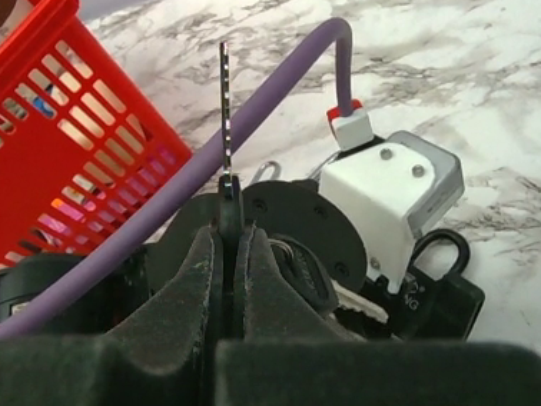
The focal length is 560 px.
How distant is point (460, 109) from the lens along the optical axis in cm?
47.5

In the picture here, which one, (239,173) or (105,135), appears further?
(239,173)

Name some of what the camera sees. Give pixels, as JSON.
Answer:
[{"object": "key", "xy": [225, 107]}]

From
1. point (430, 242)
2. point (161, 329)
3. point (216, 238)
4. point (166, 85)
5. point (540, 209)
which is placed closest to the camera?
point (161, 329)

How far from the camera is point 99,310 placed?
0.235 meters

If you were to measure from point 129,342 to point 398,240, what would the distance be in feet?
0.667

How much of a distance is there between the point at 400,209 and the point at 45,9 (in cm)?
30.7

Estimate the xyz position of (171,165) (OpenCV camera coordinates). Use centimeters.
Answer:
(-10.4, -4.0, 58.3)

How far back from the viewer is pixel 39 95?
442 millimetres

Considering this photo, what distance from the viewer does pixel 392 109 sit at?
0.510 m

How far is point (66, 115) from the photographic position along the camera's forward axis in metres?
0.469

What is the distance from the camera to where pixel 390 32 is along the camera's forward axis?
55.8cm

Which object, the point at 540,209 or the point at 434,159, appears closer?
the point at 434,159

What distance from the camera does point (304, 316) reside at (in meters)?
0.089

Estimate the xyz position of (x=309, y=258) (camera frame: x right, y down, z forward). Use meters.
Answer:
(0.014, 0.020, 0.205)

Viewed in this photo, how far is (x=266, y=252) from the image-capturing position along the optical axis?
125 mm

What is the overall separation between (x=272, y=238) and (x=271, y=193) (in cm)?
2.1

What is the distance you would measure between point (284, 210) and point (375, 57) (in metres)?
0.377
